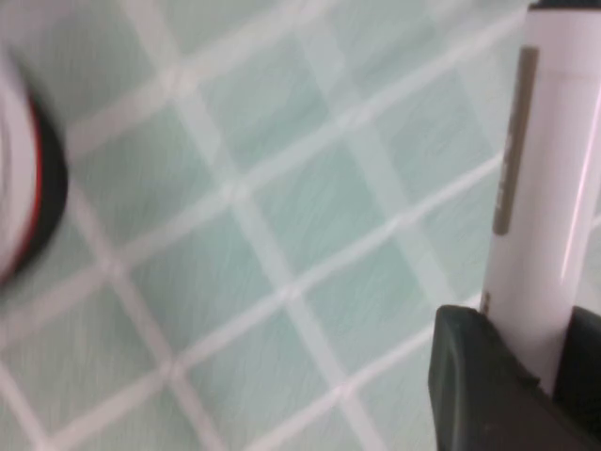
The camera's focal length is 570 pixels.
nearer to lens (the white barrel near x=551, y=179 / the spot at x=430, y=305) ... the white barrel near x=551, y=179
depth to the spot at x=141, y=400 ... 20.1 cm
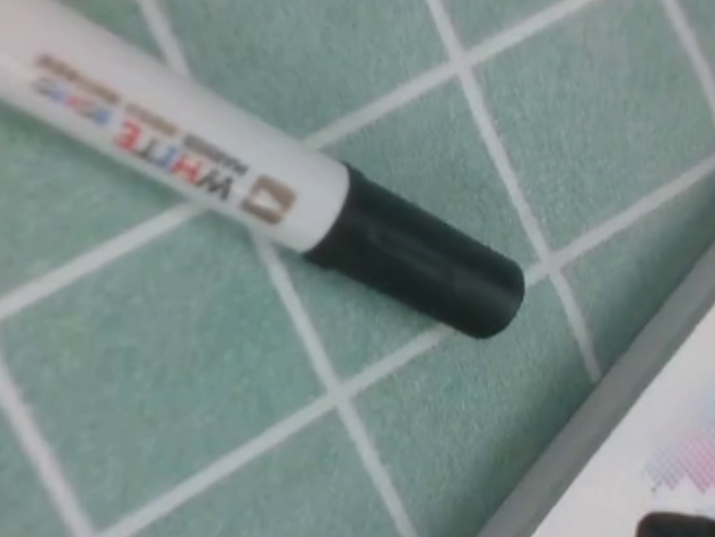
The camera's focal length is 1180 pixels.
nearer to lens (the spot at x=639, y=312 / the spot at x=261, y=124) ... the spot at x=261, y=124
depth to the pen near x=110, y=144 ... 17.2 cm
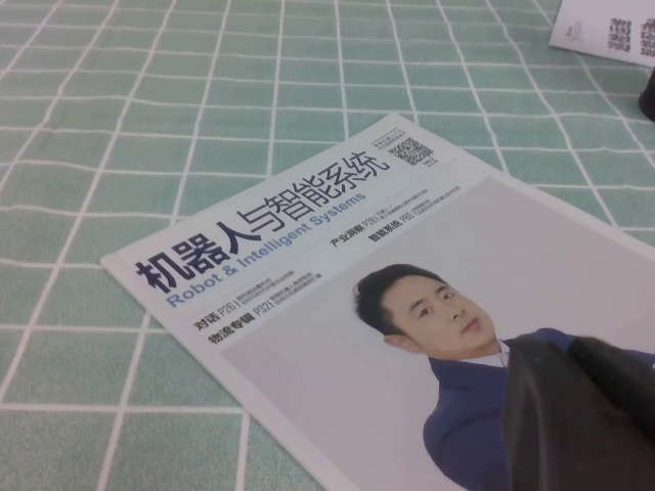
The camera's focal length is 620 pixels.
nearer to lens (the spot at x=311, y=19 / the magazine near x=308, y=307) ... the magazine near x=308, y=307
depth to the spot at x=162, y=446 ... 23.4 cm
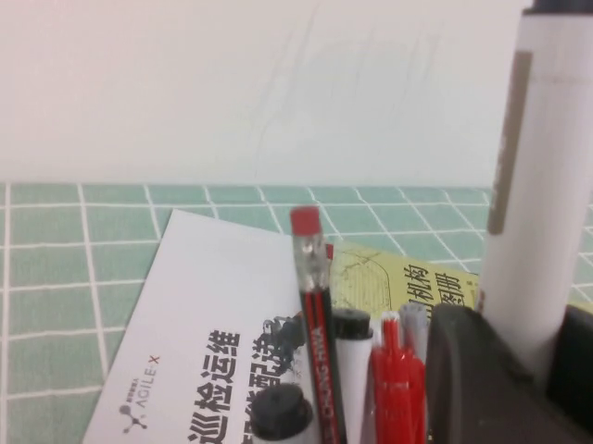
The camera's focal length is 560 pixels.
nearer to lens (the spot at x=252, y=269 / the spot at x=563, y=155) ... the spot at x=563, y=155
depth to the white barrel near x=533, y=185 ... 10.1 cm
